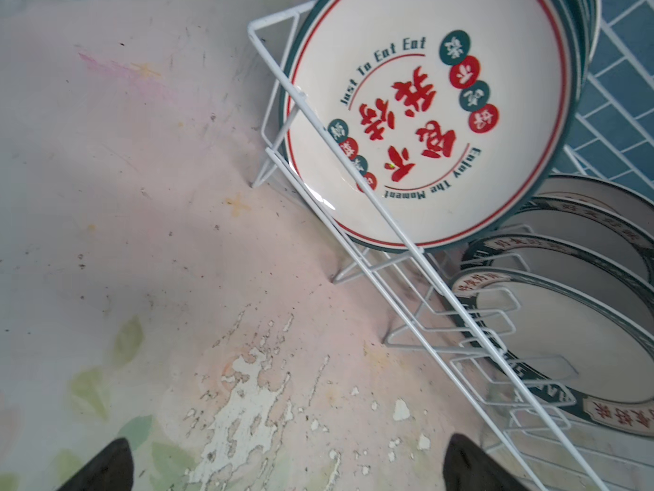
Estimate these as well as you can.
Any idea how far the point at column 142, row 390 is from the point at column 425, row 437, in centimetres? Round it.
about 25 cm
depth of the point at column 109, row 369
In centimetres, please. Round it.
about 18 cm
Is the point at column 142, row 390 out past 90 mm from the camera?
yes
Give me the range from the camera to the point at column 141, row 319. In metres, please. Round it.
about 0.20 m
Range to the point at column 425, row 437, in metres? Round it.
about 0.30 m
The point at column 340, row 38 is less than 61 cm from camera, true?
yes
